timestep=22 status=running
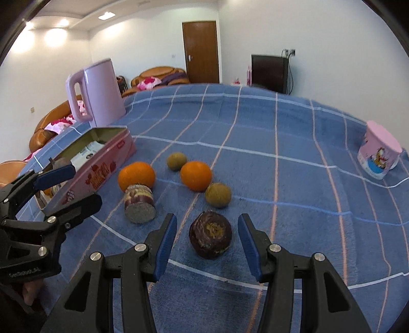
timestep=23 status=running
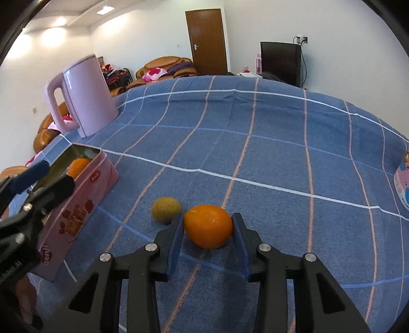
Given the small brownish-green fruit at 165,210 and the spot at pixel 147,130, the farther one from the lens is the spot at pixel 147,130.
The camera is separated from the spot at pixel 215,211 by 11 cm.
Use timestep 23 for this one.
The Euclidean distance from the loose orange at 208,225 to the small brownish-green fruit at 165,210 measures 5 cm.
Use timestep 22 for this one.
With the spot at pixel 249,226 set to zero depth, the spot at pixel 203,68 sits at 338 cm.
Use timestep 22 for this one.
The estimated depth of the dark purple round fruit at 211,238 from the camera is 11 cm.
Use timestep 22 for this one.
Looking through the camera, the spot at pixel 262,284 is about 10 cm away.
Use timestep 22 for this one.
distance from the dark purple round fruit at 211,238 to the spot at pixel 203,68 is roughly 443 cm
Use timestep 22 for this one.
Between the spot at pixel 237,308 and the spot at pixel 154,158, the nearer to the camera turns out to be the spot at pixel 237,308.
